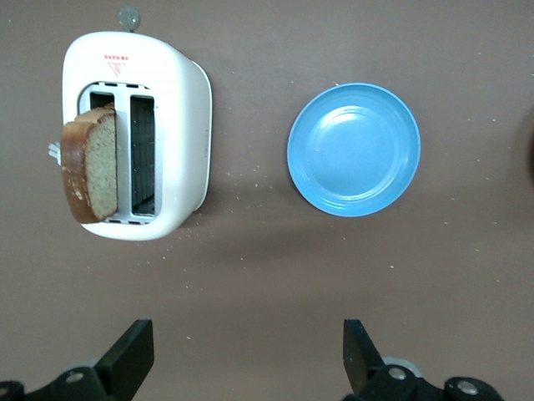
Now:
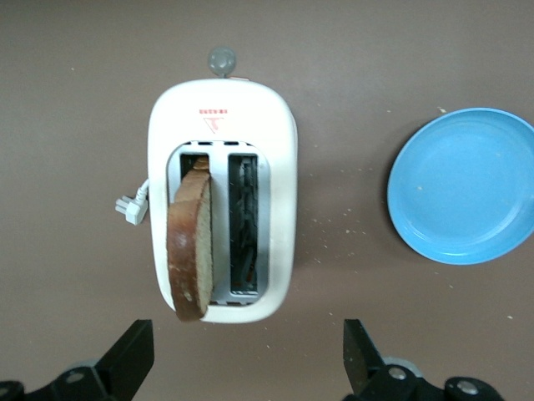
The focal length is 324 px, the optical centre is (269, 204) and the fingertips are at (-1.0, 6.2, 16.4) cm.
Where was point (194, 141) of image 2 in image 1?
[101, 82]
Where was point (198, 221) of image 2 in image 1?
[92, 139]
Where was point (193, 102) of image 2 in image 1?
[100, 48]
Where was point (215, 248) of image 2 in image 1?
[119, 175]
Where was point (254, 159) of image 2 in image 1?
[152, 102]
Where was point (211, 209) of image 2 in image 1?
[116, 140]
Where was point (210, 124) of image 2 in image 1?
[114, 68]
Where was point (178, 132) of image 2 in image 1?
[87, 73]
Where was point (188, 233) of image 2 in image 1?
[79, 143]
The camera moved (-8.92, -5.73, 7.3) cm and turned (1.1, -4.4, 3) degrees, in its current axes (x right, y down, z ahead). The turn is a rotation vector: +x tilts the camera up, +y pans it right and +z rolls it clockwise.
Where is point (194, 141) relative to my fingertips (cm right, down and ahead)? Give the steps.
Same point in image 1: (101, 82)
Lens distortion: small
With the camera's turn undone = (101, 82) rotated by (-1.1, 4.4, -3) degrees = (127, 101)
Disparity in x = 127 - 194 = -67 px
Pixels from centre = 127 - 269 = -142 px
Depth = (focal length * move right - pixels from centre * move ahead) / disparity = (324 * (-8.92) - (-142) * 7.3) / (-67) = (-2890.08 - (-1036.6)) / (-67) = -1853.48 / (-67) = 27.7 cm
Right of the camera = (x - centre x) * depth / focal length = (194 - 269) * 27.7 / 324 = -6.4 cm
Down from the camera = (y - centre y) * depth / focal length = (141 - 204) * 27.7 / 324 = -5.4 cm
From the fingertips = (right, down, depth) - fingertips = (-6.4, -5.4, 27.7) - (-1.0, 6.2, 16.4) = (-5.4, -11.6, 11.3) cm
Between the fingers? no
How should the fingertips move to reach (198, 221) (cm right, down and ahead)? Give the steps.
Same point in image 1: (92, 139)
Lens distortion: small
With the camera's turn undone = (92, 139) rotated by (-1.1, 4.4, -3) degrees = (121, 156)
Disparity in x = 121 - 198 = -77 px
Pixels from centre = 121 - 269 = -148 px
Depth = (focal length * move right - pixels from centre * move ahead) / disparity = (324 * (-8.92) - (-148) * 7.3) / (-77) = (-2890.08 - (-1080.4)) / (-77) = -1809.68 / (-77) = 23.5 cm
Right of the camera = (x - centre x) * depth / focal length = (198 - 269) * 23.5 / 324 = -5.1 cm
Down from the camera = (y - centre y) * depth / focal length = (221 - 204) * 23.5 / 324 = 1.2 cm
From the fingertips = (right, down, depth) - fingertips = (-5.1, 1.2, 23.5) - (-1.0, 6.2, 16.4) = (-4.1, -5.0, 7.1) cm
Between the fingers? no
